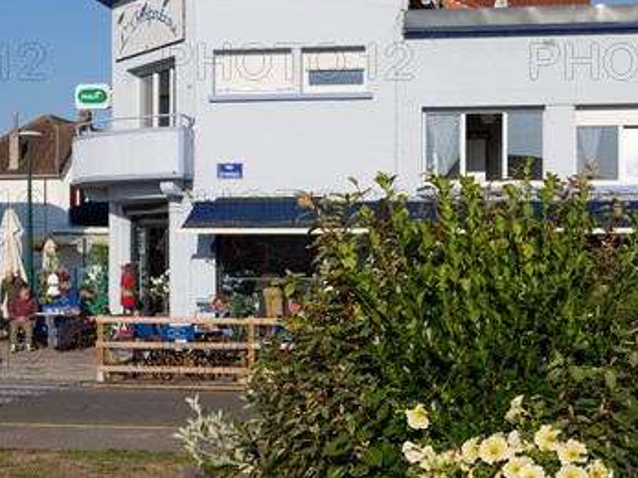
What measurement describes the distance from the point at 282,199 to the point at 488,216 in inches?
718

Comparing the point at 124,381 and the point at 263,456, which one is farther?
the point at 124,381

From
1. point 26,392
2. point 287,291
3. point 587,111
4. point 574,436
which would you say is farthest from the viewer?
point 587,111

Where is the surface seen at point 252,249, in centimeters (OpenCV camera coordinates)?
(-123, 19, 2385)

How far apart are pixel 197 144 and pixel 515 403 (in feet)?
64.4

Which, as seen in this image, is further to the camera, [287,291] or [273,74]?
[273,74]

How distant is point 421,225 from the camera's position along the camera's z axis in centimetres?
494

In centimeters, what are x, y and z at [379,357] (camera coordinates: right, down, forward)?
(22, 44, 472)

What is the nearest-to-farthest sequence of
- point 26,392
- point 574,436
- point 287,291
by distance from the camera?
point 574,436 → point 287,291 → point 26,392

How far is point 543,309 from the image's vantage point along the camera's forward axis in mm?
4608

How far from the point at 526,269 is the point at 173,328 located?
16.7 m

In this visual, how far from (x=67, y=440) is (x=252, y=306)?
1010cm

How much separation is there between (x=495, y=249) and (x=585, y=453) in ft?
2.74

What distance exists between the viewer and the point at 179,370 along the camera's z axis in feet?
65.4

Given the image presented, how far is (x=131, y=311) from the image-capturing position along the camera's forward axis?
1005 inches

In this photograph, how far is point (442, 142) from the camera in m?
23.4

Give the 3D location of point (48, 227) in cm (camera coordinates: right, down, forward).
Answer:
(-1549, -68, 7368)

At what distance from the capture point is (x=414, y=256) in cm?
495

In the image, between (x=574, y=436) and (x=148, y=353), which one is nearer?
(x=574, y=436)

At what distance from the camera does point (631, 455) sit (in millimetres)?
4489

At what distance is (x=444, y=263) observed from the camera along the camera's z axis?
4796 millimetres

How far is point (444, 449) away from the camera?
4607mm

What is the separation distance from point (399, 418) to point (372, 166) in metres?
18.7
